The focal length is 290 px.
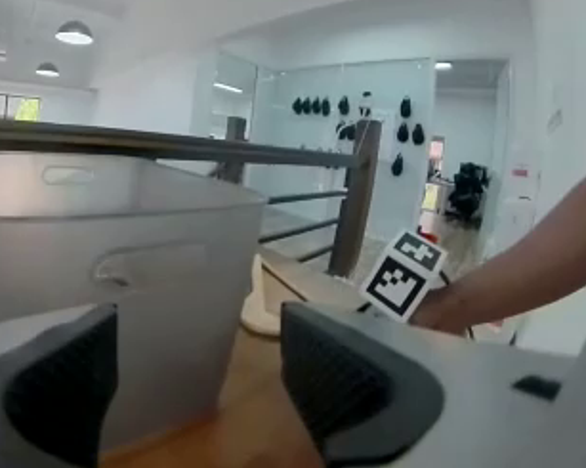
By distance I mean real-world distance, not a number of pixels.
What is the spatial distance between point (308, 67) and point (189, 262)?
15.296ft

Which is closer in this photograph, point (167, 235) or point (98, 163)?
point (167, 235)

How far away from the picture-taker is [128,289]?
153 mm

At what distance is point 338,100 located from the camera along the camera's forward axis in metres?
3.945

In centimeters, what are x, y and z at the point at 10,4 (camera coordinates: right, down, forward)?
(-471.2, -393.0, 232.3)

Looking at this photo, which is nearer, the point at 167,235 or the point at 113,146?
the point at 167,235

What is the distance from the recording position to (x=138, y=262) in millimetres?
151

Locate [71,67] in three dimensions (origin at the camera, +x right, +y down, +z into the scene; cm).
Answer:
(-444.8, -338.3, 406.6)

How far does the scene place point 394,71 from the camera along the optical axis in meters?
3.484

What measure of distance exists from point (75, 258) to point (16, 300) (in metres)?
0.040

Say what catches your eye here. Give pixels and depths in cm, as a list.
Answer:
- container [100,253]: 13.0 cm

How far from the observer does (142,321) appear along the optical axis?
171 millimetres

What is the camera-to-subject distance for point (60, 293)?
11.9 cm

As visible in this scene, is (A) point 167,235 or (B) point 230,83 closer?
(A) point 167,235

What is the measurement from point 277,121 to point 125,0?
3454mm

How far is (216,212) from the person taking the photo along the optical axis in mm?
192

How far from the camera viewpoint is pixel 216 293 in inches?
8.83

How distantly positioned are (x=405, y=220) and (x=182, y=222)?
3.961 m
